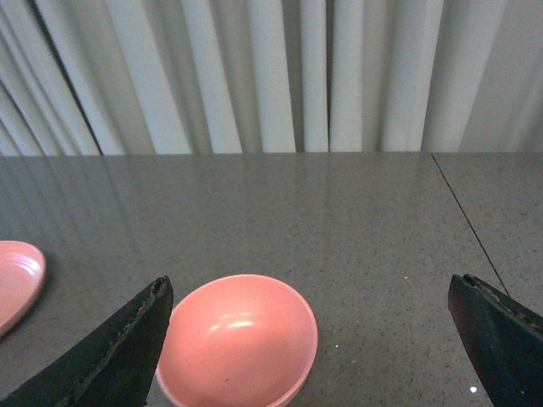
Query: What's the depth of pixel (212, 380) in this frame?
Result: 30.9 cm
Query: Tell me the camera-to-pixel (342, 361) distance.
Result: 31.6 cm
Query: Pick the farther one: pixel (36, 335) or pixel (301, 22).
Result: pixel (301, 22)
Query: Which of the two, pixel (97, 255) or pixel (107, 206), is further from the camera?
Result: pixel (107, 206)
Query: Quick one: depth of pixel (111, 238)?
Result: 49.2 cm
